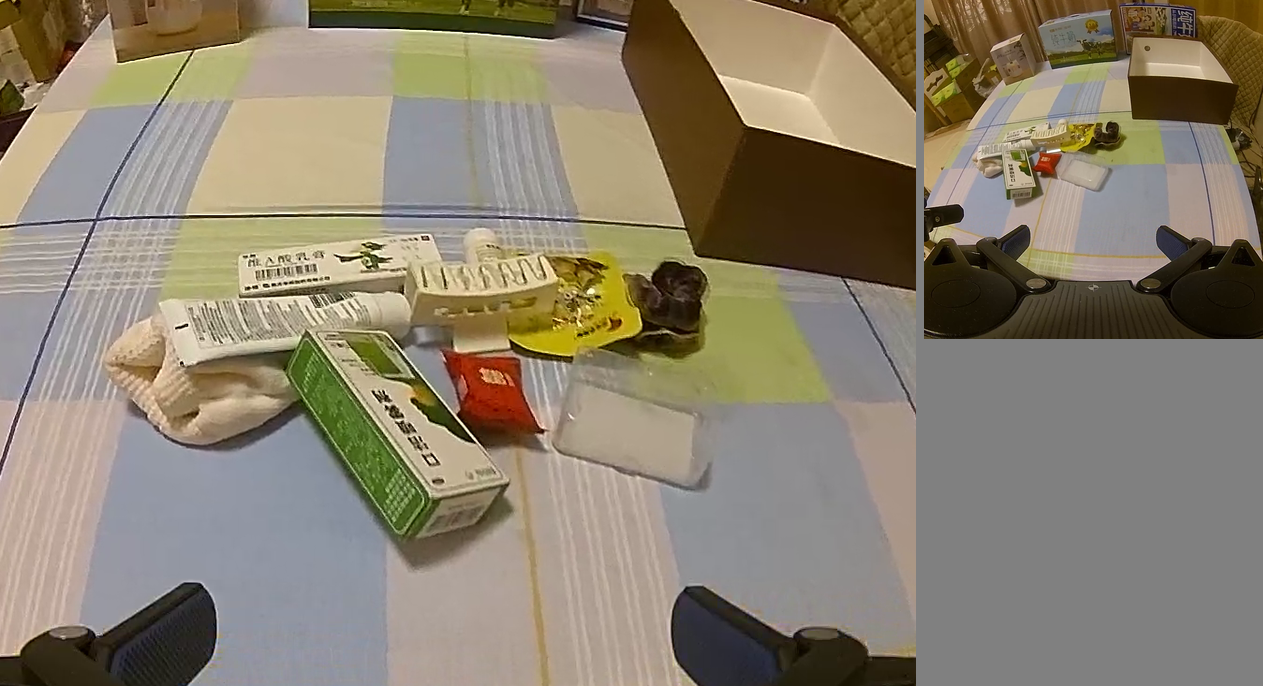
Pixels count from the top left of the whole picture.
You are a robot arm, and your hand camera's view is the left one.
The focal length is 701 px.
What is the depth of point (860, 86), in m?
0.576
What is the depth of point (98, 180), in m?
0.494
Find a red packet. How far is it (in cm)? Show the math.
Position in the image: (494, 389)
Edges: (456, 401), (522, 383)
Size in the image = sqrt((522 - 456)^2 + (401 - 383)^2) = 68 px
Actual size ≈ 3.7 cm
Distance = focal length * actual size / size in the image = 701 * 3.7 / 68 = 38.1 cm
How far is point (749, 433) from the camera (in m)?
0.393
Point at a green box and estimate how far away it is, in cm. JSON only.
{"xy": [394, 428], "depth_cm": 31.5}
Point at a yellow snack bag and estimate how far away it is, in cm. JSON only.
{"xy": [580, 306], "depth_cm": 42.5}
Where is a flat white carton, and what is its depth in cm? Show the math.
Position in the image: (336, 266)
Edges: (238, 278), (439, 258)
Size in the image = sqrt((439 - 238)^2 + (278 - 258)^2) = 202 px
Actual size ≈ 12.4 cm
Distance = focal length * actual size / size in the image = 701 * 12.4 / 202 = 43.0 cm
